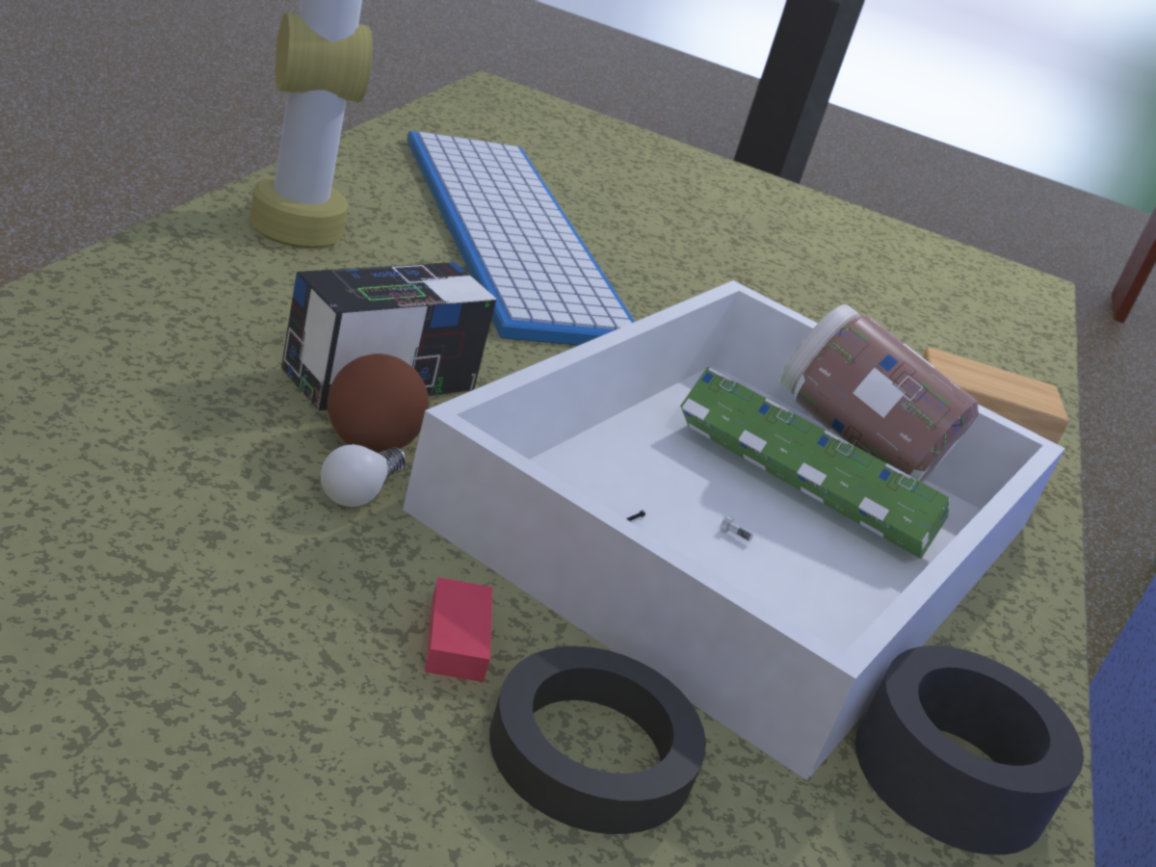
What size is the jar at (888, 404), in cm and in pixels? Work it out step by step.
Physical span ≈ 13.1 cm
Edges: (804, 338), (948, 451)
Span in pixels = √((948 - 804)² + (451 - 338)²) = 183 px
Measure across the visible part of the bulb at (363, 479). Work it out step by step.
Physical span ≈ 3.5 cm
Edges: (363, 447), (363, 504)
Span in pixels = 504 - 447 = 57 px
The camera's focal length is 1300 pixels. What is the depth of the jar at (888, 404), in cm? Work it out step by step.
Depth = focal length · physical span / span in pixels = 1300 · 13.1 / 183 = 93.1 cm
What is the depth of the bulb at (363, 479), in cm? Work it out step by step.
Depth = focal length · physical span / span in pixels = 1300 · 3.5 / 57 = 79.8 cm
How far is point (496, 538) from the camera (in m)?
0.79
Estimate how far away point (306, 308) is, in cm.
89.6
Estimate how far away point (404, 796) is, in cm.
62.9
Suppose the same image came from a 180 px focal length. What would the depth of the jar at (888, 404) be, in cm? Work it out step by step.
Depth = focal length · physical span / span in pixels = 180 · 13.1 / 183 = 12.9 cm
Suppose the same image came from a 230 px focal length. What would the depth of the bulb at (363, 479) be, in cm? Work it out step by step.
Depth = focal length · physical span / span in pixels = 230 · 3.5 / 57 = 14.1 cm
